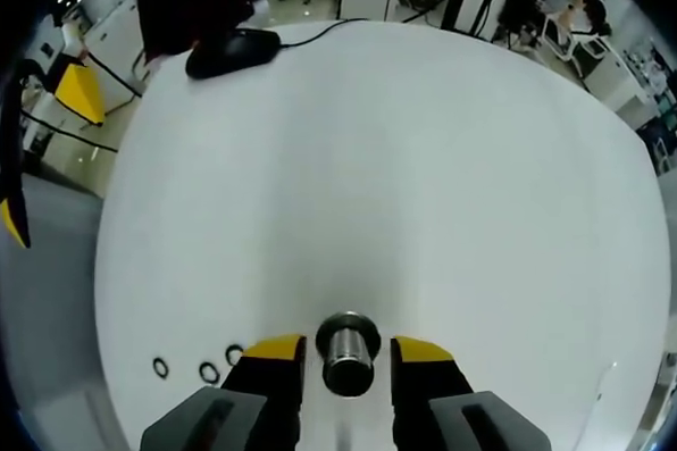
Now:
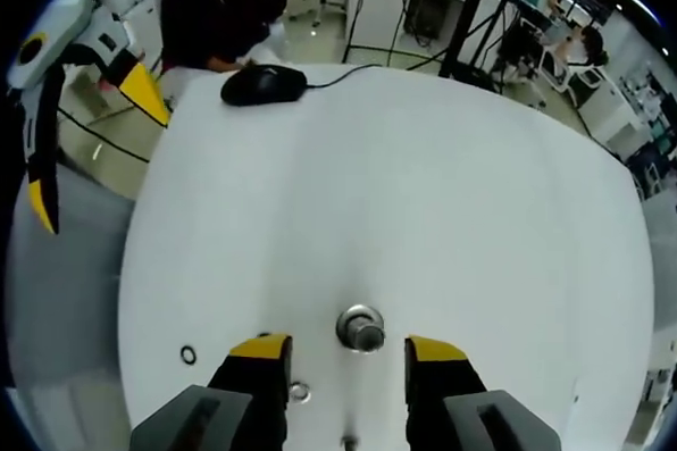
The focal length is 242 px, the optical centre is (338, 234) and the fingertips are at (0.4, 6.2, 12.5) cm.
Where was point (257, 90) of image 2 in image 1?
[225, 55]
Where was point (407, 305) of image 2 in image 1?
[409, 302]
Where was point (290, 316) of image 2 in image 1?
[281, 319]
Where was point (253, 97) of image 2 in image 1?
[222, 64]
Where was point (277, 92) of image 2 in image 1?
[249, 56]
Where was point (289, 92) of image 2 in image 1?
[261, 55]
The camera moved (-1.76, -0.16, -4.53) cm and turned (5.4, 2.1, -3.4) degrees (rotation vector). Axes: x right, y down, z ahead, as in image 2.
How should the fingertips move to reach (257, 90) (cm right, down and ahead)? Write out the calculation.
Match in image 1: (225, 55)
Lens distortion: too large to triangulate
Depth by eye ≈ 23.1 cm
Right of the camera ≈ -9.4 cm
Down from the camera ≈ -16.7 cm
Offset = (right, down, depth) - fingertips = (-9.4, -16.7, 23.1) - (0.4, 6.2, 12.5) = (-9.8, -22.9, 10.6) cm
If I closed now, would that point be between the fingertips? no
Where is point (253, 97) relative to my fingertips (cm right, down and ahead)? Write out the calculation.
Match in image 1: (222, 64)
Lens distortion: too large to triangulate
Depth by eye ≈ 23.6 cm
Right of the camera ≈ -9.8 cm
Down from the camera ≈ -16.1 cm
Offset = (right, down, depth) - fingertips = (-9.8, -16.1, 23.6) - (0.4, 6.2, 12.5) = (-10.2, -22.3, 11.1) cm
If I closed now, would that point be between the fingertips? no
